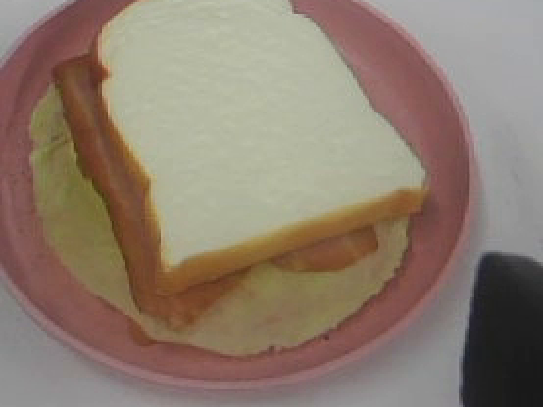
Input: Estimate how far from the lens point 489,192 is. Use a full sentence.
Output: Measured from the camera, point 489,192 is 17.1 inches away.
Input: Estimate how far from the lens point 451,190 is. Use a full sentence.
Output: Measured from the camera, point 451,190 is 16.0 inches away.
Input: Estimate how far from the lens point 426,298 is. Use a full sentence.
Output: Measured from the camera, point 426,298 is 14.5 inches away.
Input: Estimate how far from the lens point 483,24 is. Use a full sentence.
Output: Measured from the camera, point 483,24 is 19.4 inches away.
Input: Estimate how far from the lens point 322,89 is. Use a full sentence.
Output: Measured from the camera, point 322,89 is 15.6 inches away.
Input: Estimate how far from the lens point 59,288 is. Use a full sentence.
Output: Measured from the camera, point 59,288 is 14.9 inches away.
